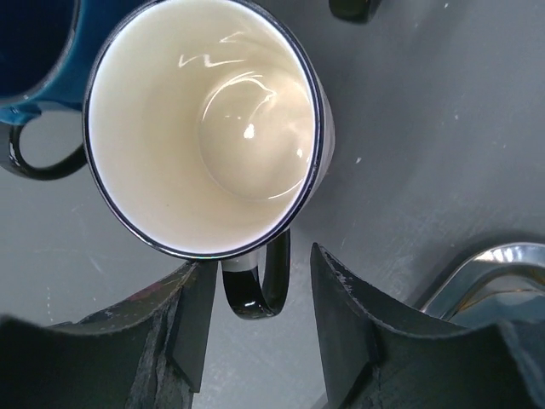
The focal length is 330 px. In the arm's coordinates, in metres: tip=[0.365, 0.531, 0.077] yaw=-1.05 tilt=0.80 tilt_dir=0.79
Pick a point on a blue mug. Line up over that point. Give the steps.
Blue mug: pixel (66, 42)
Spot straight below the gripper: (264, 252)
Offset right in the picture ≈ -0.064 m
Offset up in the picture ≈ 0.082 m
Picture right, in the arm's axes = (cos(yaw), sin(yaw)) = (cos(-1.05), sin(-1.05)) = (0.498, -0.867)
Picture up, in the arm's axes = (-sin(yaw), cos(yaw)) = (0.867, 0.498)
Move = offset right * picture right + offset up * picture up = -0.064 * (0.498, -0.867) + 0.082 * (0.867, 0.498) = (0.039, 0.096) m
Target = tip + move = (0.365, 0.531) + (0.039, 0.096) = (0.404, 0.627) m
Distance to move = sqrt(0.039^2 + 0.096^2) = 0.104 m
Lined up to begin with (within 0.02 m)? 0.104 >= 0.02, so no
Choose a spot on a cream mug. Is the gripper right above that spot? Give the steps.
Cream mug: pixel (209, 132)
Spot straight below the gripper: (264, 252)
Offset right in the picture ≈ -0.027 m
Offset up in the picture ≈ 0.054 m
Picture right, in the arm's axes = (cos(yaw), sin(yaw)) = (cos(-1.05), sin(-1.05)) = (0.498, -0.867)
Picture up, in the arm's axes = (-sin(yaw), cos(yaw)) = (0.867, 0.498)
Move = offset right * picture right + offset up * picture up = -0.027 * (0.498, -0.867) + 0.054 * (0.867, 0.498) = (0.033, 0.050) m
Target = tip + move = (0.365, 0.531) + (0.033, 0.050) = (0.398, 0.581) m
Distance to move = sqrt(0.033^2 + 0.050^2) = 0.060 m
Lined up (within 0.02 m)? 0.060 >= 0.02, so no
